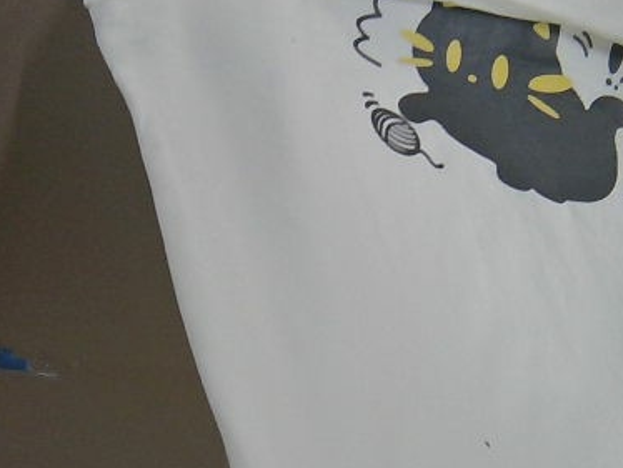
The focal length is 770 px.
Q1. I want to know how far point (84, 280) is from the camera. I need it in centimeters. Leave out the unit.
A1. 37.4

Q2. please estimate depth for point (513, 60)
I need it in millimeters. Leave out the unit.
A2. 410

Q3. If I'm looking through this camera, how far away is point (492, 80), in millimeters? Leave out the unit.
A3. 401

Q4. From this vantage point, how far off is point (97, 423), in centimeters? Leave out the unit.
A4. 36.9

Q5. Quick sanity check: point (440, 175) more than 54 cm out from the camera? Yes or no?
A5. No.

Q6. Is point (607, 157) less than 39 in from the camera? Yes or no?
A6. Yes.

